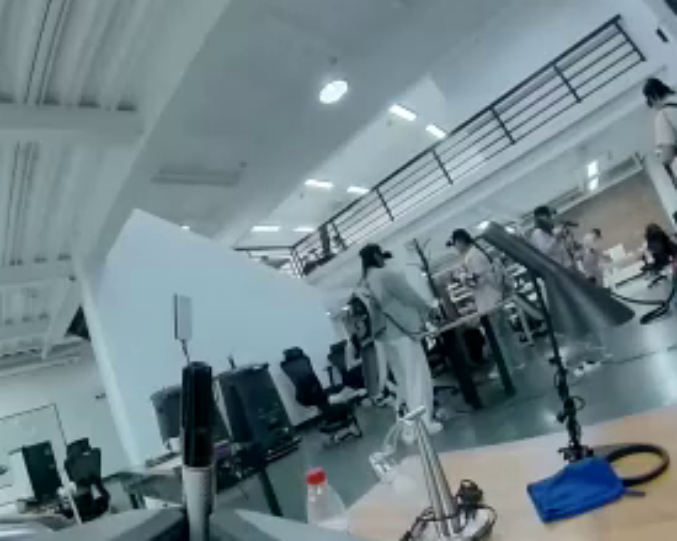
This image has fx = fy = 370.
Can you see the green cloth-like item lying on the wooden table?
The cloth-like item on the wooden table is blue, not green.
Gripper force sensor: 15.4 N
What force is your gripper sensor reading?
15.4 N
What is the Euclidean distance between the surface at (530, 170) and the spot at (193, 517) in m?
About 6.14 metres.
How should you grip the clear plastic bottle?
Gently, around its sides, without squeezing.
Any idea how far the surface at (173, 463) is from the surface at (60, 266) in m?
Around 2.43 metres.
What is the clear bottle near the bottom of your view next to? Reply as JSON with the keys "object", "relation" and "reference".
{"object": "clear bottle", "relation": "next to", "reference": "wooden table"}
